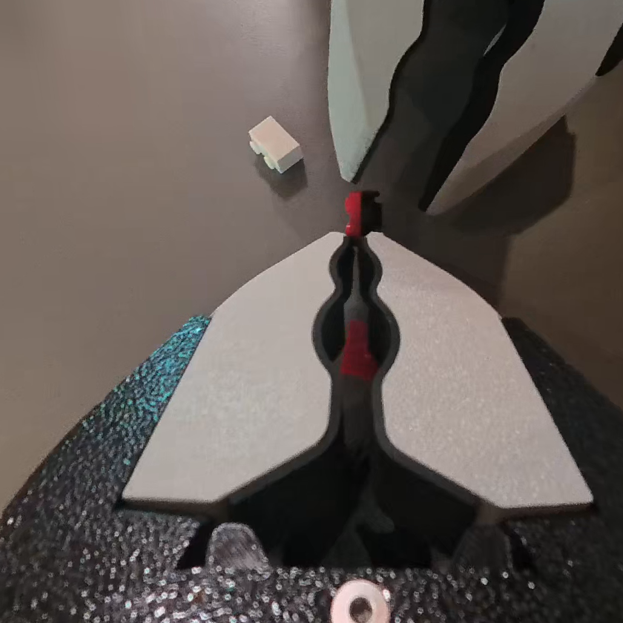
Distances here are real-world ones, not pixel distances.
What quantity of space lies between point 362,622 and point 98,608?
0.090 ft

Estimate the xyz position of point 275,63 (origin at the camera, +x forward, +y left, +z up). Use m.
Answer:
(0.180, 0.013, 0.095)

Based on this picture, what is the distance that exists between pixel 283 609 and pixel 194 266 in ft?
0.41

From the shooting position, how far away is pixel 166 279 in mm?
162

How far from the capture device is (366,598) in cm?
5.4

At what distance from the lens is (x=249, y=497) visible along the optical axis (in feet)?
0.22

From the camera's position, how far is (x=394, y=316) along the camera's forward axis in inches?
3.74

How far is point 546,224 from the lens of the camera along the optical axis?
0.15 m

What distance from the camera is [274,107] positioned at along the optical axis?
175 millimetres

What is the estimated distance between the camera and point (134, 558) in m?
0.06

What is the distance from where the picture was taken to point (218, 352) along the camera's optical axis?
0.293ft

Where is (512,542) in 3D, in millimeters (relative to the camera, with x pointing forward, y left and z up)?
(60, -25, -28)

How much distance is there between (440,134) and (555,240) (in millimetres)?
53

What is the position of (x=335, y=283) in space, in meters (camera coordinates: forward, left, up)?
(0.104, -0.006, 0.007)

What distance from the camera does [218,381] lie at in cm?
8.4
